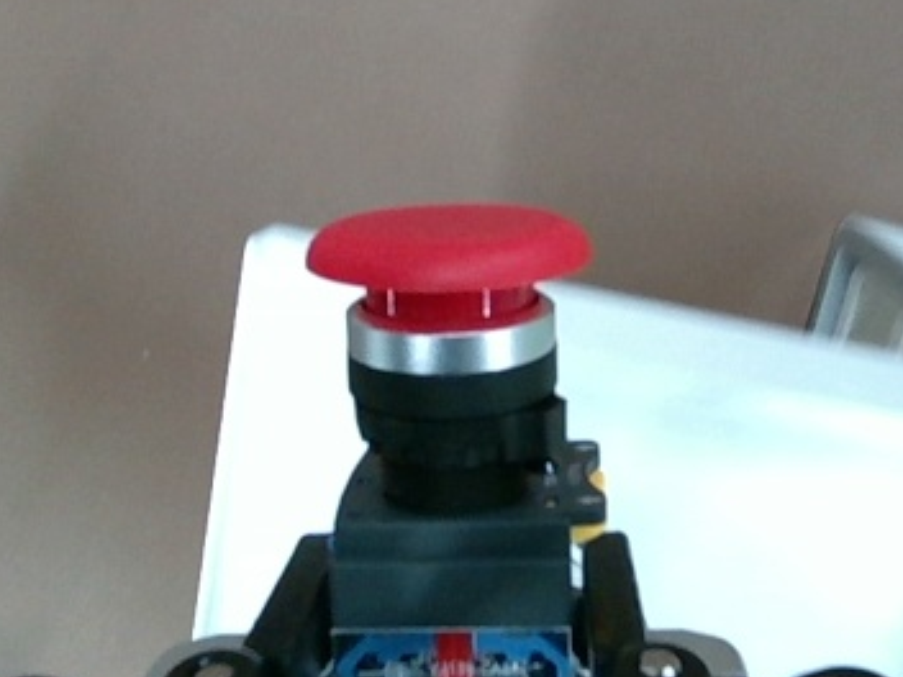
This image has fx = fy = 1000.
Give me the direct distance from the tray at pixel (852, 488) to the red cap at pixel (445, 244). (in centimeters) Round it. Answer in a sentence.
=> Measured point to point, the tray at pixel (852, 488) and the red cap at pixel (445, 244) are 16 centimeters apart.
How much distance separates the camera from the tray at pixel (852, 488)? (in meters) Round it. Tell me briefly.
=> The tray at pixel (852, 488) sits 0.25 meters from the camera.
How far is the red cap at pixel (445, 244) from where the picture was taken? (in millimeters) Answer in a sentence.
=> The red cap at pixel (445, 244) has a depth from the camera of 138 millimeters.
